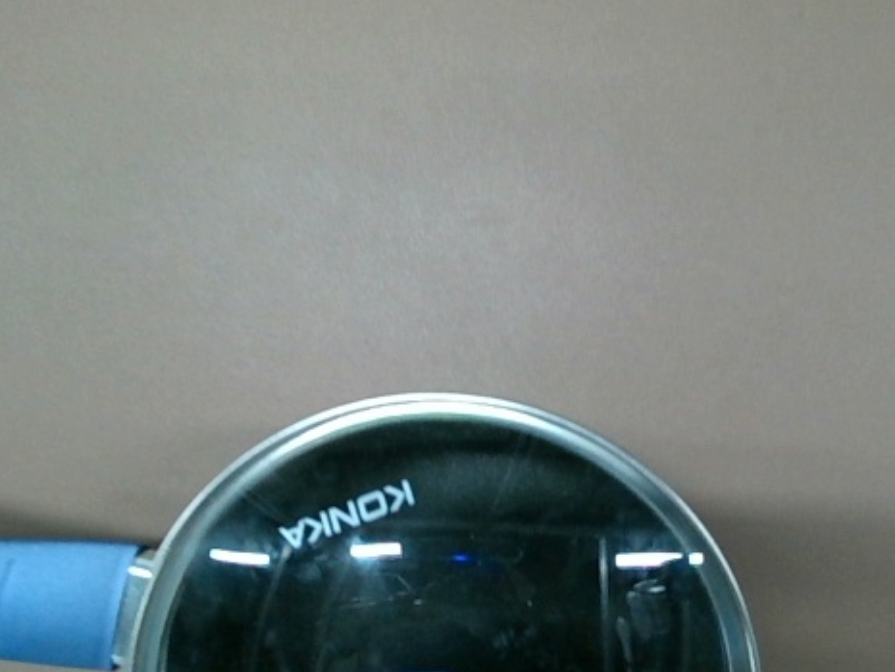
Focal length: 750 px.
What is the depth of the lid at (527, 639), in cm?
20.2
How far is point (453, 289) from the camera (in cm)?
27.2
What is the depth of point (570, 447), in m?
0.189
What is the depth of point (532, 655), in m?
0.192
